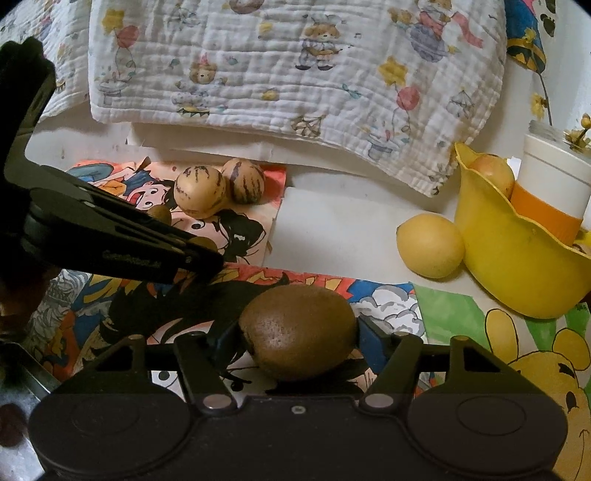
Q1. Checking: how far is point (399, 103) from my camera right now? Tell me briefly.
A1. Seen from the camera, point (399, 103) lies at a depth of 23.1 centimetres.

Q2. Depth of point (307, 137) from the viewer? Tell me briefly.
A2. The range from the camera to point (307, 137) is 27.2 centimetres.

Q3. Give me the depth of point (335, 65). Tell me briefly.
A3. The estimated depth of point (335, 65) from the camera is 22.0 centimetres.

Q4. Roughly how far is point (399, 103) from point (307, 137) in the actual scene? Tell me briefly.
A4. The estimated distance from point (307, 137) to point (399, 103) is 10.2 centimetres.

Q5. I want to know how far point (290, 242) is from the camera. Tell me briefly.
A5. Point (290, 242) has a depth from the camera of 25.2 centimetres.

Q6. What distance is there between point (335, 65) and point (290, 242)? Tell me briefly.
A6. The distance from point (335, 65) to point (290, 242) is 18.1 centimetres.

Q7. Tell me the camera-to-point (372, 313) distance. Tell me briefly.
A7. Seen from the camera, point (372, 313) lies at a depth of 19.4 centimetres.

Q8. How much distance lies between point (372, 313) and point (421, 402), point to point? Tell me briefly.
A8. distance from point (372, 313) to point (421, 402) is roughly 14.4 centimetres

